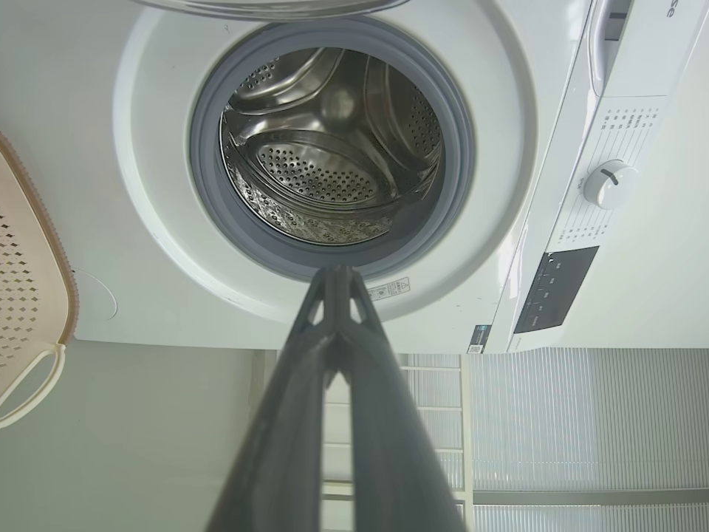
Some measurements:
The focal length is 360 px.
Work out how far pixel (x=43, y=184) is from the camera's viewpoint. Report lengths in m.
around 0.436 m

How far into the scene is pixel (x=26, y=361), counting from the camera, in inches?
around 16.4 in

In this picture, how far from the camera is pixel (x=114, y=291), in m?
around 0.533 m

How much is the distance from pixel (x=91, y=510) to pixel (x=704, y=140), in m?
around 1.167 m

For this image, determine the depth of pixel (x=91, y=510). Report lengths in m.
around 0.687 m

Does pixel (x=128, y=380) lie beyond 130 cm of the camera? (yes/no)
no

